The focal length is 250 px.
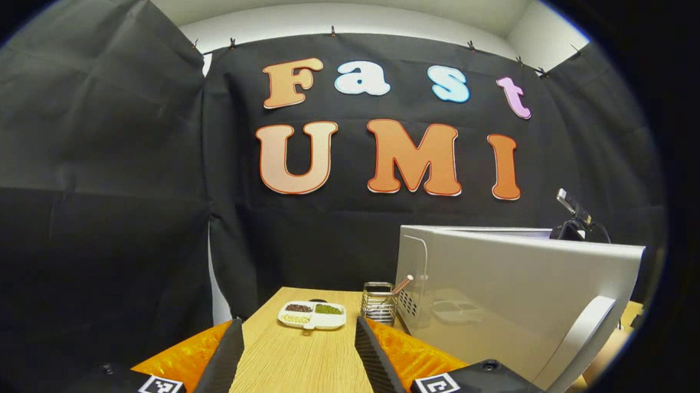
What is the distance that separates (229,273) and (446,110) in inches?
48.64

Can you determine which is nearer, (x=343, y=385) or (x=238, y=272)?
(x=343, y=385)

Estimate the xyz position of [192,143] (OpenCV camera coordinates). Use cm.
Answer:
(-60.6, -26.0, 80.7)

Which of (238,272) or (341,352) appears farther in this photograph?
(238,272)

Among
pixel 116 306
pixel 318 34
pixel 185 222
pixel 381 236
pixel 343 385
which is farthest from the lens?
pixel 318 34

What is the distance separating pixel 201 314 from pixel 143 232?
468 millimetres

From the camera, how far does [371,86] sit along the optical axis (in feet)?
3.240

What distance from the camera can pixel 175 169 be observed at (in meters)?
0.683

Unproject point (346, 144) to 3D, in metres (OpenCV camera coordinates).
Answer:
(-0.007, -0.225, 0.928)

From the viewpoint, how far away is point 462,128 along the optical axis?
3.136 ft

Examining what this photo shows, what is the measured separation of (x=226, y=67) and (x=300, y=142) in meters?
0.668

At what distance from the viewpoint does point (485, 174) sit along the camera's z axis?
934 mm

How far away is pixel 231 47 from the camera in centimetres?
101.4

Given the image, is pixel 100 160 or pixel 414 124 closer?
pixel 100 160

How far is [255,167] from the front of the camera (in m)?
0.931

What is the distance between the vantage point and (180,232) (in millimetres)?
666

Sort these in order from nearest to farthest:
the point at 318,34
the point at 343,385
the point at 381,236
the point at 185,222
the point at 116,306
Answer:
the point at 343,385 < the point at 116,306 < the point at 185,222 < the point at 381,236 < the point at 318,34

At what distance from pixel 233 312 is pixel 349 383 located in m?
0.871

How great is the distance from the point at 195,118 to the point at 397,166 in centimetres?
85.8

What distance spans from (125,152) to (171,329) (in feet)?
2.189

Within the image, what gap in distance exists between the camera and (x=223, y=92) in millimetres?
958

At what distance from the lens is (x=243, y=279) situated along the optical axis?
915 millimetres

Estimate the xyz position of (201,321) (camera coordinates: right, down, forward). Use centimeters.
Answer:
(-54.9, 55.1, 69.9)
